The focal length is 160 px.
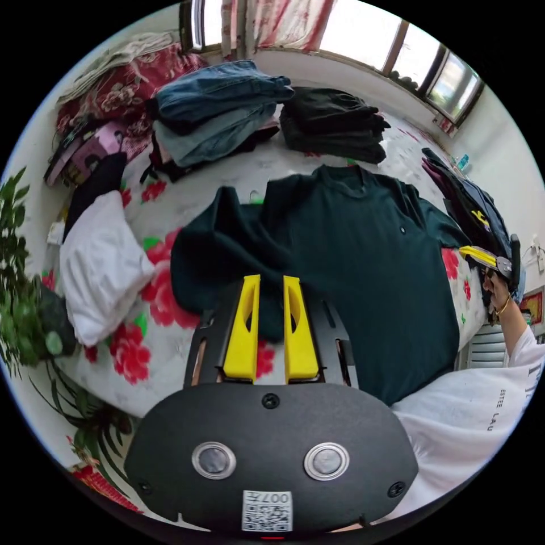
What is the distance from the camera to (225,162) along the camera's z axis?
0.449m

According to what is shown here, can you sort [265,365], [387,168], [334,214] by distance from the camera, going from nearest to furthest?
1. [265,365]
2. [334,214]
3. [387,168]

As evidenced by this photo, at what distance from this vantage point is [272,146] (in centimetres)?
49.0

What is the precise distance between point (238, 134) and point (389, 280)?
634 mm

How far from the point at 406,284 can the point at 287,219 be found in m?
0.383

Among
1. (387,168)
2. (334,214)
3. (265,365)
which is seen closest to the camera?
(265,365)

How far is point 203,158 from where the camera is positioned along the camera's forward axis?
15.22 inches

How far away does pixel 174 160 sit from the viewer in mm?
344

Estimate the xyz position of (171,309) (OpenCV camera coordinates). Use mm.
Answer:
(-238, 74, 324)

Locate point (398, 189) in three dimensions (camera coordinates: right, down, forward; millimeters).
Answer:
(481, -337, 446)

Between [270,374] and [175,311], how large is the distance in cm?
25.5

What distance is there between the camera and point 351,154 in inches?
19.27

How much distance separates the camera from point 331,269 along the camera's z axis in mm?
360

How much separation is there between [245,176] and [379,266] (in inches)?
18.38

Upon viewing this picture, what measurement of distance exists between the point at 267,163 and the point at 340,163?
0.933 feet

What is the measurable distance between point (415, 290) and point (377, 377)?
27.3 cm

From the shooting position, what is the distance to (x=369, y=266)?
1.204ft

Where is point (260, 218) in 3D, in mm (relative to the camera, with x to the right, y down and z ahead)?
(-31, -141, 368)

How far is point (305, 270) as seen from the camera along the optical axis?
1.160 feet

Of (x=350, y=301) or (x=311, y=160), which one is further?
(x=311, y=160)

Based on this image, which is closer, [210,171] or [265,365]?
[265,365]

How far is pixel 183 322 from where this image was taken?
318 millimetres

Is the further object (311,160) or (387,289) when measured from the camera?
(311,160)
